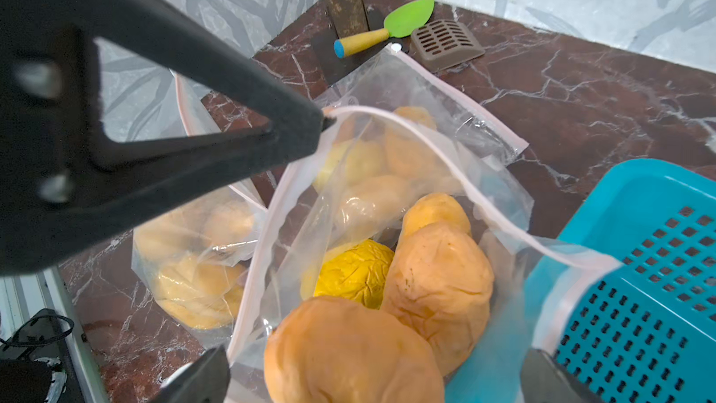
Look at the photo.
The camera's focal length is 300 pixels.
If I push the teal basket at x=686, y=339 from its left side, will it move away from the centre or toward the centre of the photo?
Away from the centre.
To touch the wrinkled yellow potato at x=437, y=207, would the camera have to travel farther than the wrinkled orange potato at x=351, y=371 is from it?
Yes.
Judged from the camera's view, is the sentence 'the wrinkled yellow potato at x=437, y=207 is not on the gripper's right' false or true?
False.
